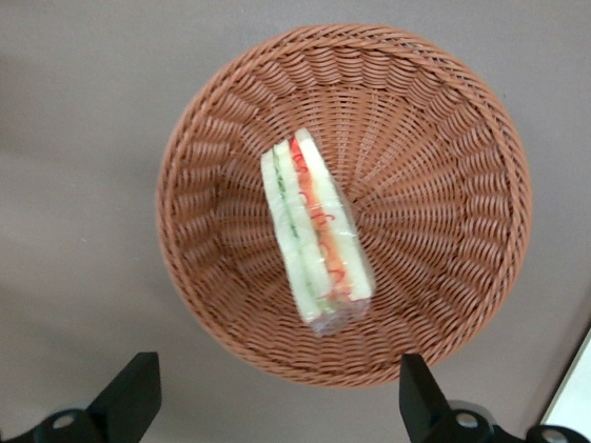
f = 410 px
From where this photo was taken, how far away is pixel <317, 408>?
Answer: 42.7 cm
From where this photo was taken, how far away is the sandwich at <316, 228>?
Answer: 27.9 cm
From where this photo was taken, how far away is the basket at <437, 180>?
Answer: 34.4 cm
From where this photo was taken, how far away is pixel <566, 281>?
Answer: 37.2 cm
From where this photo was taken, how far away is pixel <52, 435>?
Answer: 10.0 cm
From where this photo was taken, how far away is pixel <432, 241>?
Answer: 35.8 cm
